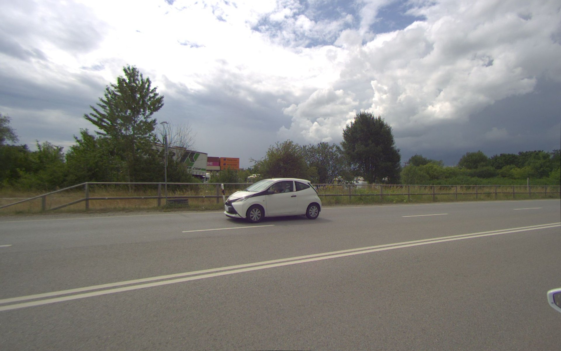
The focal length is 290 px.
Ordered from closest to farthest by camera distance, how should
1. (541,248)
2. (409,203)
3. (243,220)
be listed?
(541,248)
(243,220)
(409,203)

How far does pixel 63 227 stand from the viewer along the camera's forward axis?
7727 mm

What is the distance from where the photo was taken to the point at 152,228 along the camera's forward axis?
7769 mm

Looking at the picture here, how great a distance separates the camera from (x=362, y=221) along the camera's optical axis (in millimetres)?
9618

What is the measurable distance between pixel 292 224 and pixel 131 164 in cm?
1665

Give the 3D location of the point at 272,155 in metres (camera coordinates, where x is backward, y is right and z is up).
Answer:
(-23.36, -0.82, 1.75)

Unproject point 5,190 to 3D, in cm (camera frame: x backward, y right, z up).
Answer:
(-1826, -1759, -77)

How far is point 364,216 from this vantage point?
1115cm

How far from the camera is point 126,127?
1941 centimetres

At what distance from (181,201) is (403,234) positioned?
29.2 feet

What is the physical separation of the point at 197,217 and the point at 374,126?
42.8 metres

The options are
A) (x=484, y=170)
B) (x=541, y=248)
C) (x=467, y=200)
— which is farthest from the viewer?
(x=484, y=170)

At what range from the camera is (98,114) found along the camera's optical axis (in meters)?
20.6

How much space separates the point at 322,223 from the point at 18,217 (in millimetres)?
9687

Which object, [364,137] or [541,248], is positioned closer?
[541,248]

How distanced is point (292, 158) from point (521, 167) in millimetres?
72572

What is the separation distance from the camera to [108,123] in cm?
2011

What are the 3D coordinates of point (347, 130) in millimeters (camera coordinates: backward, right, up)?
(-49827, 11248, 7938)

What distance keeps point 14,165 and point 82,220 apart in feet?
63.0

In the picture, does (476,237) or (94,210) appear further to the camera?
(94,210)

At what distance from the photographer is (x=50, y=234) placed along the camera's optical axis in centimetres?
686

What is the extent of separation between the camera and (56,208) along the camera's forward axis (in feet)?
35.0
